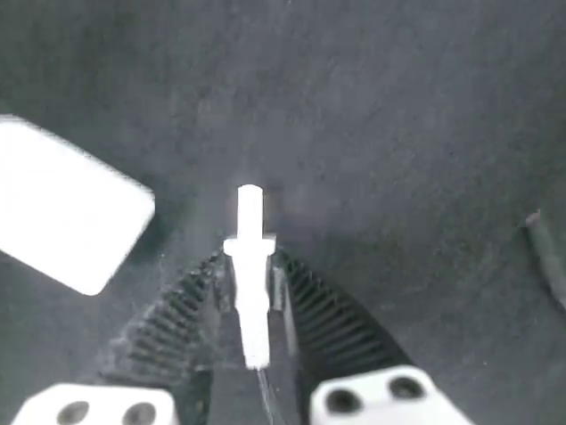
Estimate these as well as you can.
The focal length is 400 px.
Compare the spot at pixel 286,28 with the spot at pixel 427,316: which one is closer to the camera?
the spot at pixel 286,28
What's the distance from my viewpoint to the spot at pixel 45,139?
~11.1 centimetres
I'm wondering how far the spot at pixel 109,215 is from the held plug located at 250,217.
~4.1 centimetres
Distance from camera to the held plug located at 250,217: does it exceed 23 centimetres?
no
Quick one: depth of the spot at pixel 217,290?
~11.3 centimetres
